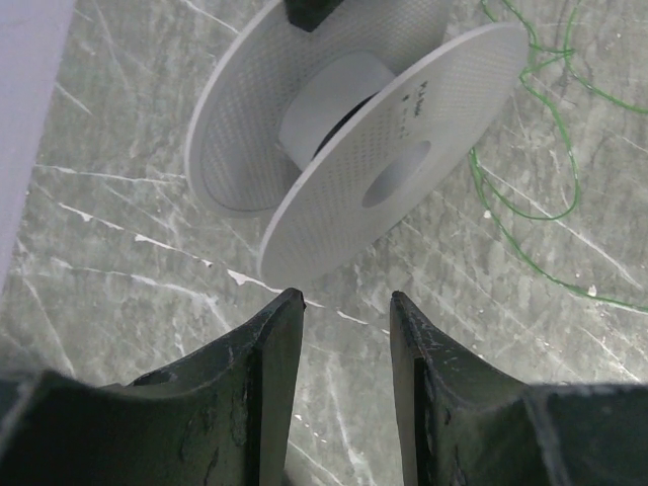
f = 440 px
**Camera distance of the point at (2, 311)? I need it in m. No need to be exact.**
0.53

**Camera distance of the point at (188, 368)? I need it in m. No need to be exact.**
0.08

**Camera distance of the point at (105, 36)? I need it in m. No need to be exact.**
0.48

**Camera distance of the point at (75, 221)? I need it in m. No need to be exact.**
0.49

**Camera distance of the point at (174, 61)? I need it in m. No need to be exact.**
0.45

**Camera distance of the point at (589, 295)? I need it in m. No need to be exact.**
0.31

